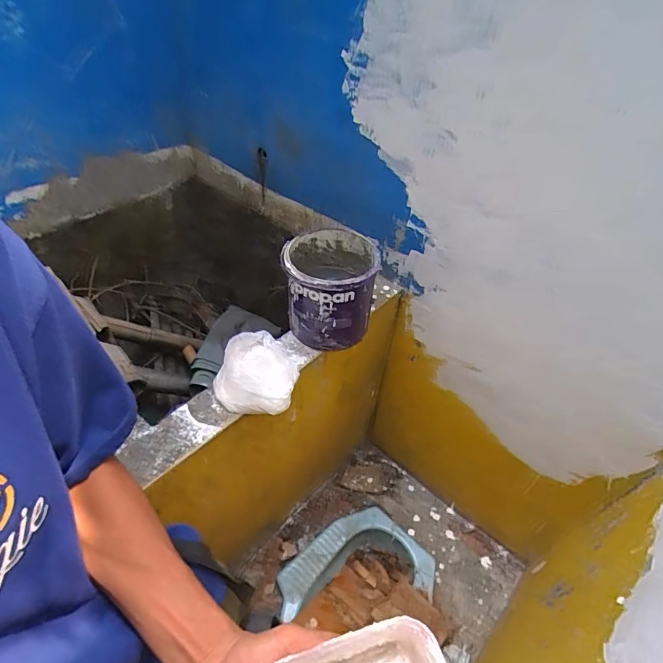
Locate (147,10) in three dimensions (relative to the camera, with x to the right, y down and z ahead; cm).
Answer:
(-45.3, -78.8, 104.2)

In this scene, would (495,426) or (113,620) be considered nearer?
(113,620)

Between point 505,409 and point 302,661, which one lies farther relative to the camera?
point 505,409

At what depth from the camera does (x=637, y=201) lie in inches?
24.02

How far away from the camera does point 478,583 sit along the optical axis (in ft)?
3.977

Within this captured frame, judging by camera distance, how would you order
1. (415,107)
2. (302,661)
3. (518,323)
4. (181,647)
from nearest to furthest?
1. (302,661)
2. (181,647)
3. (415,107)
4. (518,323)

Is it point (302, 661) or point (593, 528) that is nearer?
point (302, 661)

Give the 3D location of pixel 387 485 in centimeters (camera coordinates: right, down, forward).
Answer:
(18.1, 50.2, 138.7)

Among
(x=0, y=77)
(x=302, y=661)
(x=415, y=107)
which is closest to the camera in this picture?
(x=302, y=661)

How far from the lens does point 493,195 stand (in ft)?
2.419

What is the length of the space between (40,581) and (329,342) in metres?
0.621

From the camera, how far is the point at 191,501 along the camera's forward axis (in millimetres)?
775

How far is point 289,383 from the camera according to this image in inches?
30.45

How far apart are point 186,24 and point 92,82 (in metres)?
0.275

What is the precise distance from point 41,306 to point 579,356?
837mm

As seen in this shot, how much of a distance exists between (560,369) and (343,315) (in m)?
0.438

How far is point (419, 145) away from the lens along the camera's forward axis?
2.530 feet

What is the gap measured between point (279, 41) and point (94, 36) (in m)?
0.455

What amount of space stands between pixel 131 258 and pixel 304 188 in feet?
2.088

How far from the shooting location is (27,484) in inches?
10.30

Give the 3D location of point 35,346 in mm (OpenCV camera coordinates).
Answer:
(-191, 10, 275)

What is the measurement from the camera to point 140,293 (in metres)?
1.377

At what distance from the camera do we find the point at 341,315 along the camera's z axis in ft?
2.643
